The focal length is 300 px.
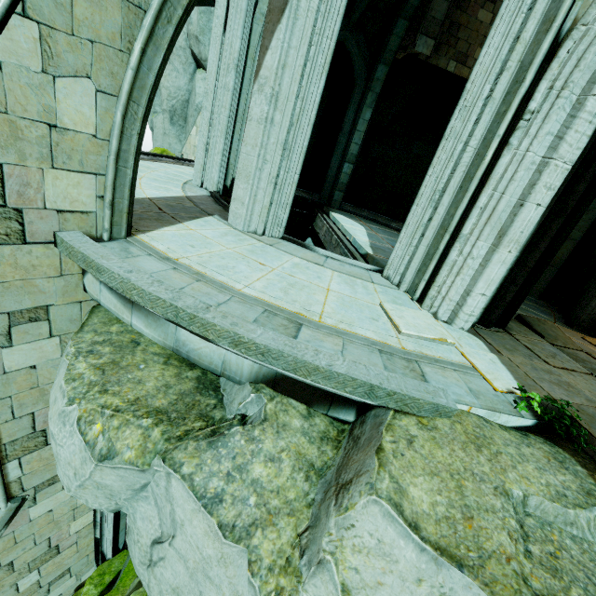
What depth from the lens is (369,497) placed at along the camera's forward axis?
6.47 ft

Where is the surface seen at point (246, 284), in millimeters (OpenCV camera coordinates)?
(-651, -170, 3752)

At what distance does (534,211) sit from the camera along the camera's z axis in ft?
12.4

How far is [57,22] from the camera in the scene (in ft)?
8.61

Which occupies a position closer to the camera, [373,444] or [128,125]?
[373,444]

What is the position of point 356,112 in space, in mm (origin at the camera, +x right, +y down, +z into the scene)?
(2353, -7510, 12047)

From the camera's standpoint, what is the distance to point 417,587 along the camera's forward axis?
1.69 m

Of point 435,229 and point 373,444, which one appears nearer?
point 373,444

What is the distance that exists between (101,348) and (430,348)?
12.5 feet

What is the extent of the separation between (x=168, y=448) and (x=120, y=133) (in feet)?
10.8

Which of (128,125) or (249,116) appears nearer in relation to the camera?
(128,125)

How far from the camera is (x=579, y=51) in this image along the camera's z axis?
3.27 metres

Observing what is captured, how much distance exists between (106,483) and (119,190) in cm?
311

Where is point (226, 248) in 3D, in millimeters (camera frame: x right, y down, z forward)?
(-1126, -788, 4711)

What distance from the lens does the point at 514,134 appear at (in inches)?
148

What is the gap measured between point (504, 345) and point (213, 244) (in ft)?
15.3

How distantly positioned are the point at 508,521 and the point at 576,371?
3.63 meters

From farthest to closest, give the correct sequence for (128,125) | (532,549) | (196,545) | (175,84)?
1. (175,84)
2. (128,125)
3. (196,545)
4. (532,549)

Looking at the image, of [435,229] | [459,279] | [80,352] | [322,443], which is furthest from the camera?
[435,229]

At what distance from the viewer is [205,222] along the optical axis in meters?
5.63

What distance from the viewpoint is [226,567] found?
2064mm

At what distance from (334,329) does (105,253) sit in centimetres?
262

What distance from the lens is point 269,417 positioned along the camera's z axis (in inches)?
110
